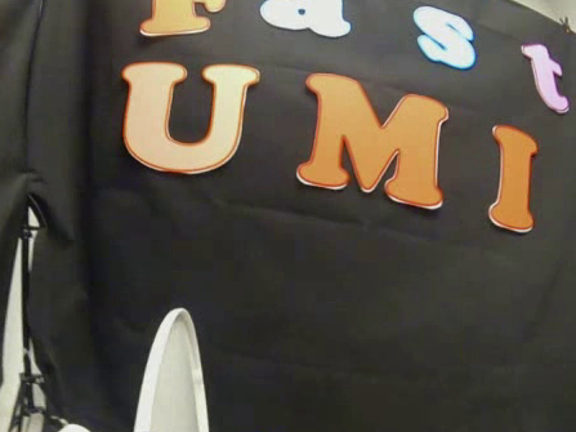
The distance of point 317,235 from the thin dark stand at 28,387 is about 118 centimeters.
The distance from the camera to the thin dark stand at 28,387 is 116 centimeters.
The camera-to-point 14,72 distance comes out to 90 centimeters.
